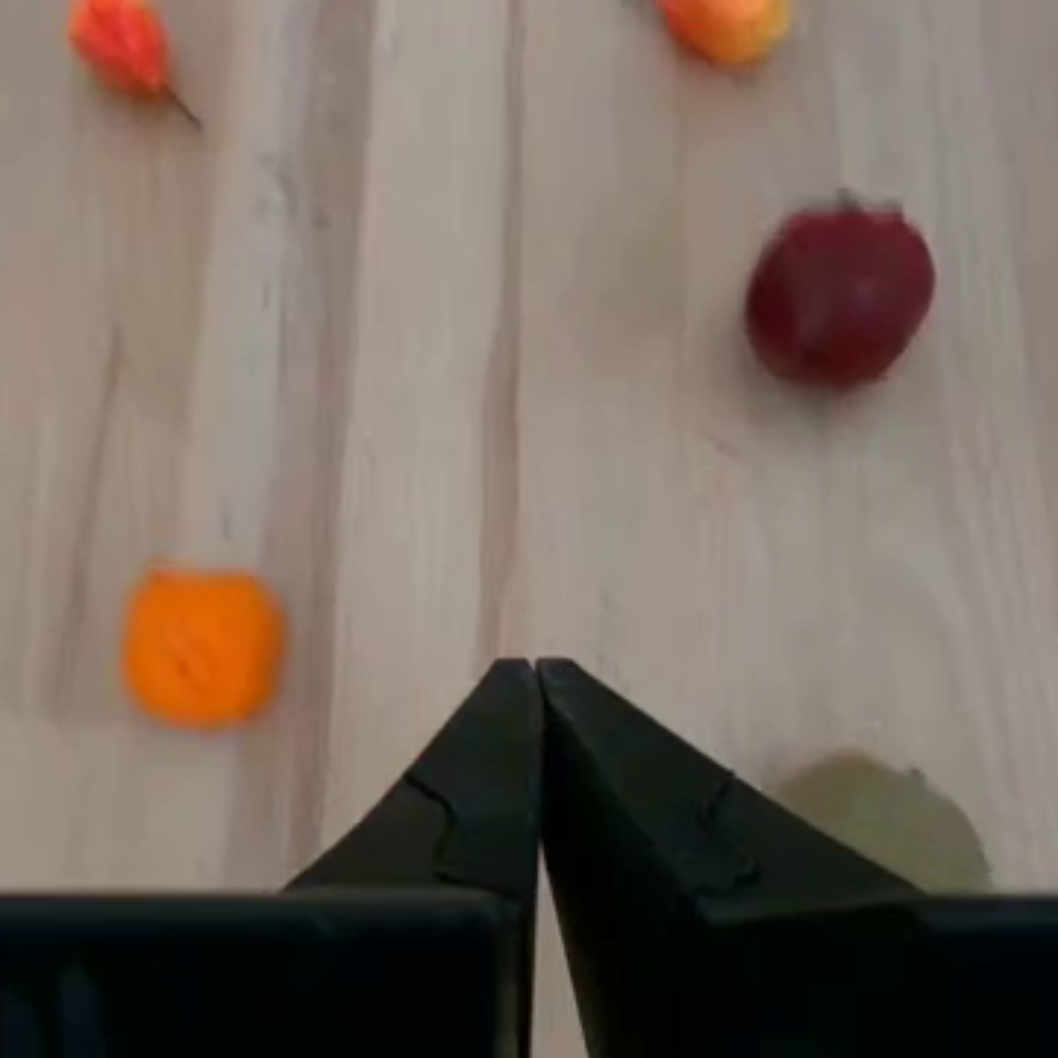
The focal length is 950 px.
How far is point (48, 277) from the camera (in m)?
0.285
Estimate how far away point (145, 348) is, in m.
0.277
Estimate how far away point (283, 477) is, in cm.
26.4
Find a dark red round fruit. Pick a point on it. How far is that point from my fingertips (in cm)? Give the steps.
Where the fingertips would meet: at (528, 696), depth ≈ 10.9 cm
Dark red round fruit: at (839, 295), depth ≈ 22.8 cm
Ahead = object depth − fingertip depth = 22.8 − 10.9 = 11.9 cm
Right of the fingertips ≈ 8.7 cm
Down from the fingertips ≈ -7.6 cm
Total distance = √(ahead² + right² + down²) = √(11.9² + 8.7² + (-7.6)²) = 16.6 cm
